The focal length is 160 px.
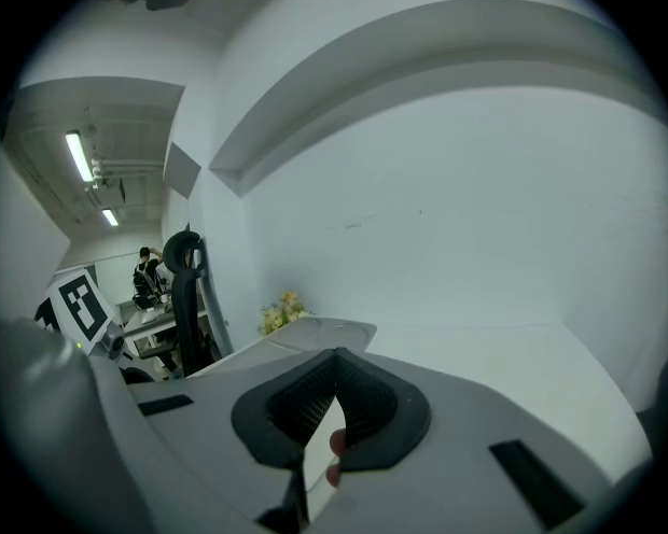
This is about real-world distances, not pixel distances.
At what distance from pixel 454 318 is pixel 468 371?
0.470ft

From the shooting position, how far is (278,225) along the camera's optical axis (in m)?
0.577

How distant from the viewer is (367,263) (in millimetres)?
417

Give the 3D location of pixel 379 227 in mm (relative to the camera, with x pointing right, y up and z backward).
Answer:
(111, 96, -383)

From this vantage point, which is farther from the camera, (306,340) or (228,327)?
(228,327)

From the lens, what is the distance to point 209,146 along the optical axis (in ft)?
1.749

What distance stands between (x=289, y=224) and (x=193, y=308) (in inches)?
23.71

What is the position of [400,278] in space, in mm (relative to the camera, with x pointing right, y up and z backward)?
(160, -27, -378)

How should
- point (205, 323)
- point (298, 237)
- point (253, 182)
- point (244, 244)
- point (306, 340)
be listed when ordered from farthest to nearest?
point (205, 323), point (244, 244), point (253, 182), point (298, 237), point (306, 340)

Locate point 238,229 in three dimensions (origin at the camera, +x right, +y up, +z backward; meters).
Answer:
(-0.445, 0.175, -0.693)

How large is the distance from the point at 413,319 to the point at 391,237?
211mm

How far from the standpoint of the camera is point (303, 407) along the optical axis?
6.9cm

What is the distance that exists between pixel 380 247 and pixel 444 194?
0.187 metres

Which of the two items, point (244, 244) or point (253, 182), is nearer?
point (253, 182)

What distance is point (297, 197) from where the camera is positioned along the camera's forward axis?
50.5 centimetres

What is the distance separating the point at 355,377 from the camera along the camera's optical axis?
0.081m

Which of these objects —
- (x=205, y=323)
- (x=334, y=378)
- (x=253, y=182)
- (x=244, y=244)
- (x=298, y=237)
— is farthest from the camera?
(x=205, y=323)

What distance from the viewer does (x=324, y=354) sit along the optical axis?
0.098 meters

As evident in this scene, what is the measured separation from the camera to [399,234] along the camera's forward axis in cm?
36.1

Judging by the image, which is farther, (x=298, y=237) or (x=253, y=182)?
(x=253, y=182)

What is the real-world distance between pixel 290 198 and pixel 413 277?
1.484 feet

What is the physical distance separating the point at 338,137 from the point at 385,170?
0.580ft

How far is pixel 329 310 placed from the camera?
517mm
